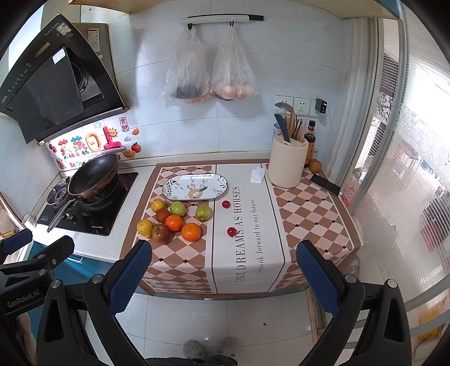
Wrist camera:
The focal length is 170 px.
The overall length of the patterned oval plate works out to 28.3 centimetres.
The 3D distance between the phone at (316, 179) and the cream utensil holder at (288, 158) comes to 24.2 centimetres.
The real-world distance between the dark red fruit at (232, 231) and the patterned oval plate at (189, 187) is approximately 28.9 centimetres.
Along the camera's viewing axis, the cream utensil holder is 63.6 centimetres out.
